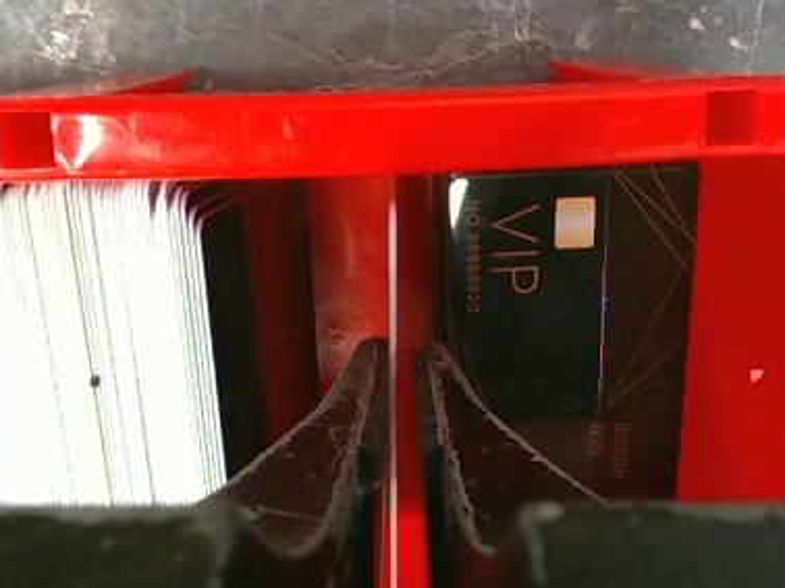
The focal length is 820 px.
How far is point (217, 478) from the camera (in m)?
0.139
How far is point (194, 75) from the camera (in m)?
0.174
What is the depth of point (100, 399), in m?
0.133
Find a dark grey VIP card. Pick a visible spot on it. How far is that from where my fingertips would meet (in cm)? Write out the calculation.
Where the fingertips would meet: pixel (400, 361), depth ≈ 14.9 cm
Dark grey VIP card: pixel (528, 231), depth ≈ 16.3 cm
Ahead = object depth - fingertip depth = 16.3 - 14.9 = 1.4 cm
Right of the fingertips ≈ 2.5 cm
Down from the fingertips ≈ -2.4 cm
Straight-line distance = sqrt(ahead^2 + right^2 + down^2) = sqrt(1.4^2 + 2.5^2 + (-2.4)^2) = 3.7 cm
